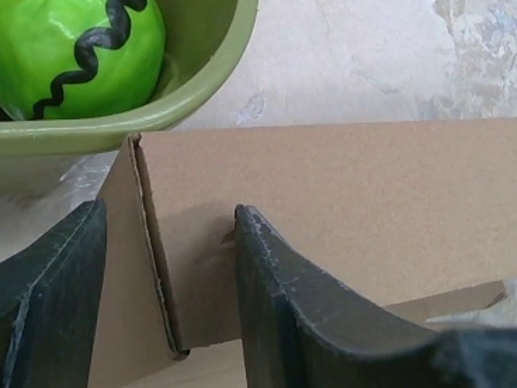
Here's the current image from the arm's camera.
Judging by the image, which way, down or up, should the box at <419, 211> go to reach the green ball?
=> up
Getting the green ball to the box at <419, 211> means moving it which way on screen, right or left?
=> right
